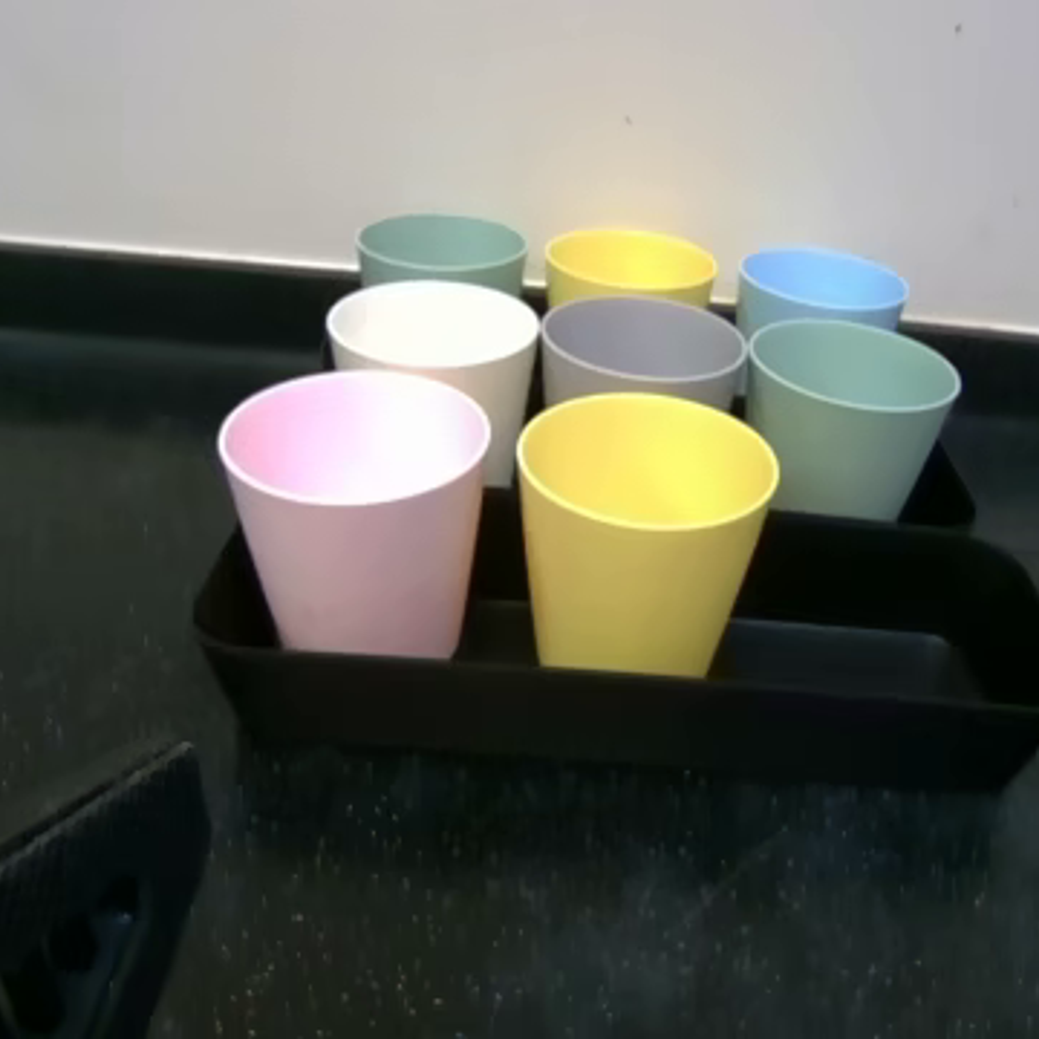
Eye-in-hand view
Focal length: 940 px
In camera coordinates, the black tray at pixel [881, 647] has a depth of 0.337 m.
Measured across, the green cup at pixel [855, 437] comes to 0.065 m.
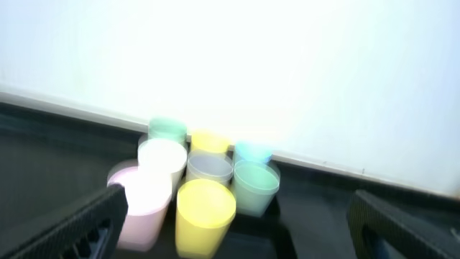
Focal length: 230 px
In camera coordinates, the green cup at pixel [256, 180] has a depth of 0.405 m.
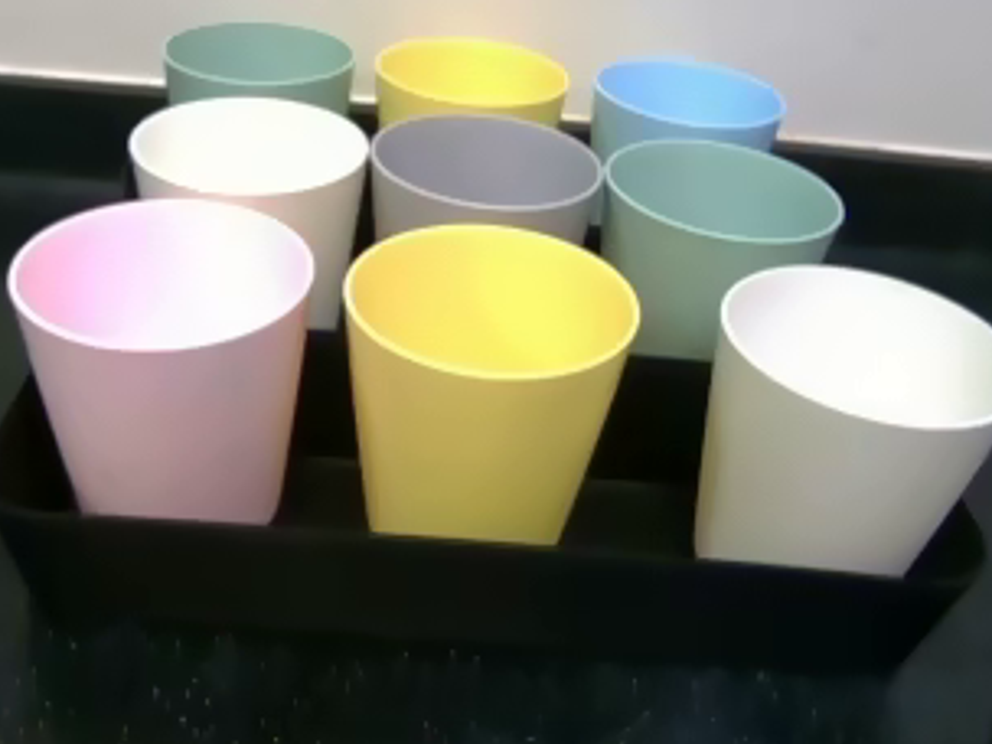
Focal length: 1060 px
In camera coordinates, the tray at pixel [615, 595] has a depth of 0.265 m.
